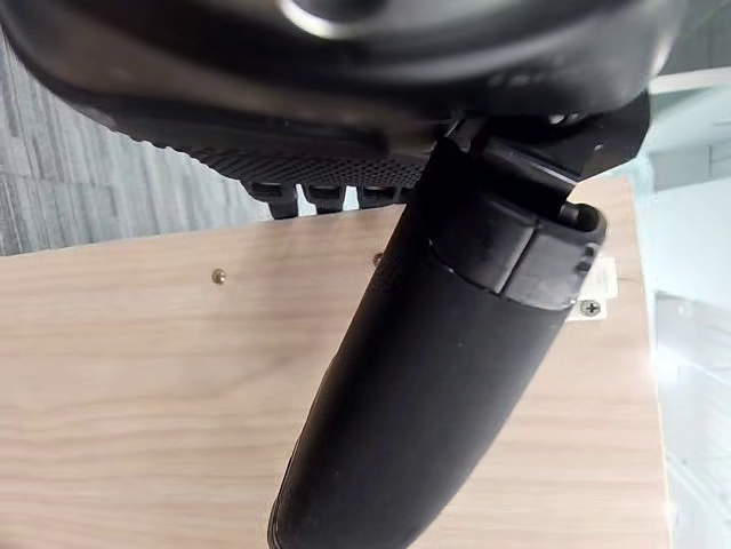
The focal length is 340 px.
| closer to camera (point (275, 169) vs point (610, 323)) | point (275, 169) |
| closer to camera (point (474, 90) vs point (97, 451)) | point (474, 90) |
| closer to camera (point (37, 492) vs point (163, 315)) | point (163, 315) |
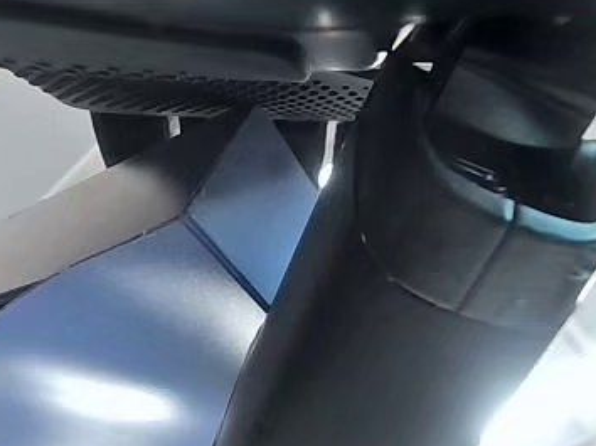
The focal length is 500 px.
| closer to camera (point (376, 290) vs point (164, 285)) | point (376, 290) |
